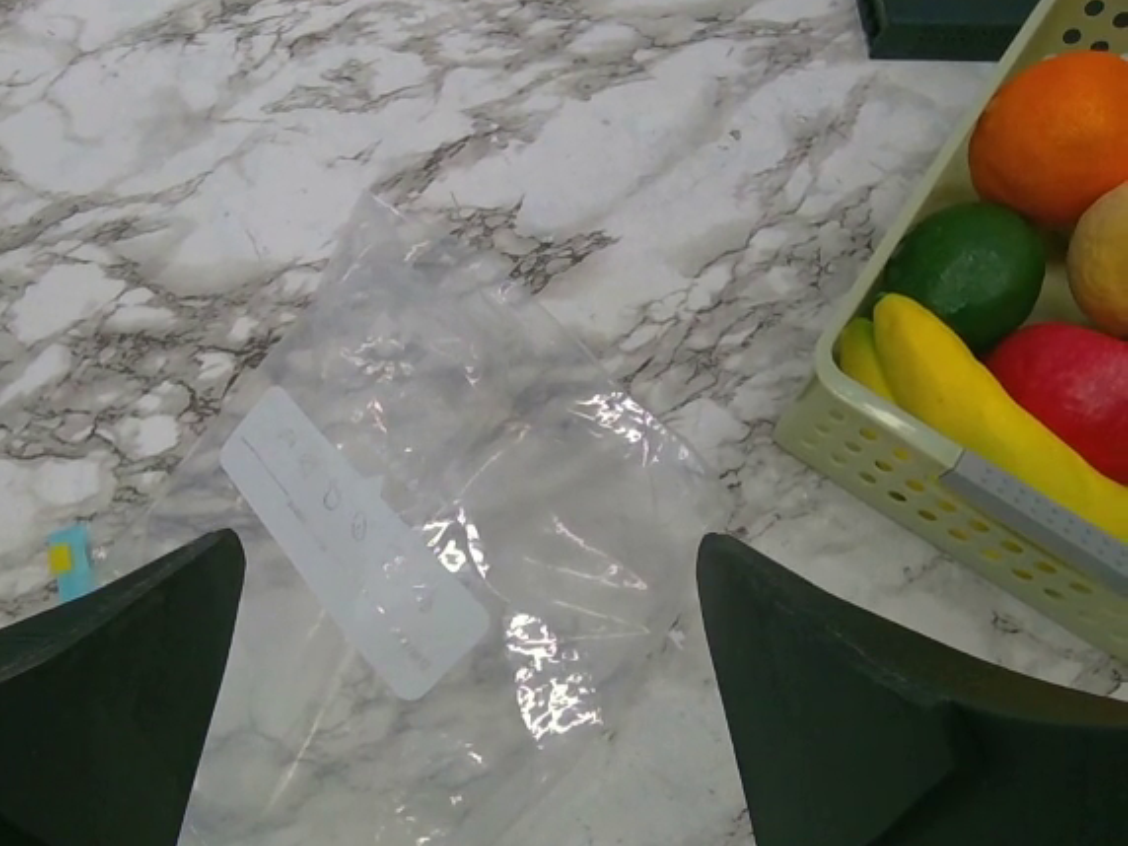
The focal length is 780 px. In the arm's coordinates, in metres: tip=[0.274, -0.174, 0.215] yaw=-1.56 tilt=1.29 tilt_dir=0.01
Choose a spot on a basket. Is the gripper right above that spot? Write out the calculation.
Basket: at (963, 503)
Where the gripper would land: (486, 685)
Gap right in the picture ≈ 0.192 m
Gap up in the picture ≈ 0.063 m
Picture right, in the arm's axes = (cos(yaw), sin(yaw)) = (cos(-1.56), sin(-1.56)) = (0.011, -1.000)
Picture up, in the arm's axes = (-sin(yaw), cos(yaw)) = (1.000, 0.011)
Move = gap right × picture right + gap up × picture up = 0.192 × (0.011, -1.000) + 0.063 × (1.000, 0.011) = (0.065, -0.191) m
New position = tip + move = (0.274, -0.174) + (0.065, -0.191) = (0.339, -0.365) m
Distance to move = √(0.065² + (-0.191)²) = 0.202 m
Lined up (within 0.02 m)? 0.202 ≥ 0.02, so no
